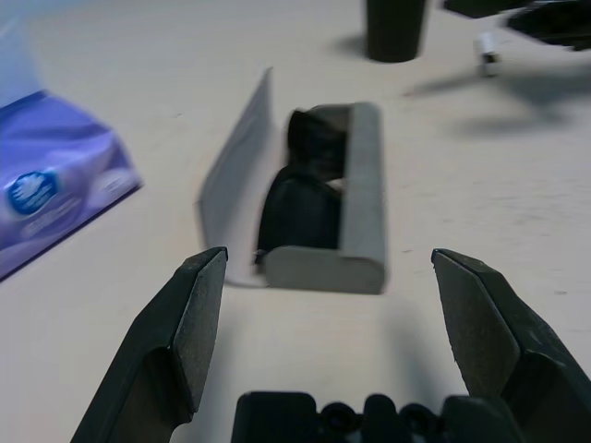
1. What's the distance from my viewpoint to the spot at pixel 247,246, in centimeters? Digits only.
19.9
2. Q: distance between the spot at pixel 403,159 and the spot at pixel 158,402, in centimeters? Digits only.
21.4
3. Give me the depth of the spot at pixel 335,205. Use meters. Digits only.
0.188
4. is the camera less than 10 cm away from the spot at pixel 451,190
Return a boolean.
false
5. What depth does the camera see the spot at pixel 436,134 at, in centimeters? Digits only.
26.5
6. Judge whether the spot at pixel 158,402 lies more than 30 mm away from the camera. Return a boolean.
true
